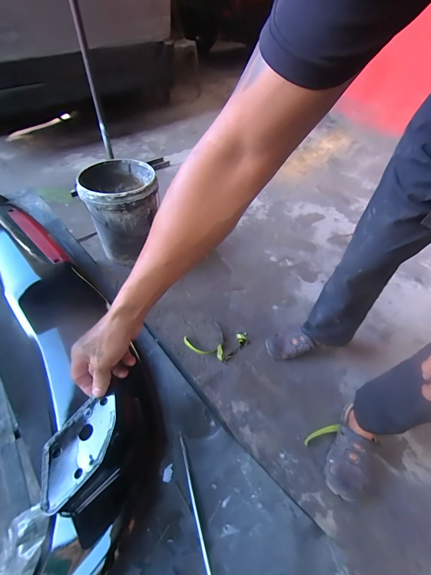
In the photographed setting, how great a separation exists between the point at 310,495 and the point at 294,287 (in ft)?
2.36

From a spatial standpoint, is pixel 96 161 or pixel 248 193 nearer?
pixel 248 193

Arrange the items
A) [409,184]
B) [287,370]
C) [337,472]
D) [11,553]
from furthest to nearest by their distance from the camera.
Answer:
[287,370] > [337,472] > [409,184] > [11,553]

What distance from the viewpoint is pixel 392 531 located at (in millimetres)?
700

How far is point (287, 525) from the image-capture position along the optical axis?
368 millimetres

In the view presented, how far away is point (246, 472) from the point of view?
406mm

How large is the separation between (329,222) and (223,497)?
142.1 centimetres

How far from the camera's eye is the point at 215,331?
101.1cm

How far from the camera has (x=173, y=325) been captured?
40.30 inches

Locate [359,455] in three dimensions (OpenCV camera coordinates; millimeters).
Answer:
(392, 456, 744)

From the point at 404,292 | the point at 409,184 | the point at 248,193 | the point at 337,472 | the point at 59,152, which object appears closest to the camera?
the point at 248,193

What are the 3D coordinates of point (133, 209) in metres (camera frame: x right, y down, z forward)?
(-0.311, -0.295, 1.034)

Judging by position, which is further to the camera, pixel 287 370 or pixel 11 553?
pixel 287 370

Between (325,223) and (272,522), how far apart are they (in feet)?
4.60

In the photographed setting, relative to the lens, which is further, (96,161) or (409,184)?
(96,161)

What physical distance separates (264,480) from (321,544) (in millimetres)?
99

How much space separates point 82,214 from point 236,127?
1.45 meters

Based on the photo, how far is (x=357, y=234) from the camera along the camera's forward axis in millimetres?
610

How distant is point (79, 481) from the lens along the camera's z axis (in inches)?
13.15

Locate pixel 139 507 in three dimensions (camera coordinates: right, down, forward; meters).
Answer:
(-0.108, 0.312, 0.388)

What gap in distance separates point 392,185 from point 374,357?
26.67 inches

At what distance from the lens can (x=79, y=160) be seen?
1806 millimetres

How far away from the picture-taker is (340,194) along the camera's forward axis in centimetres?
158.8
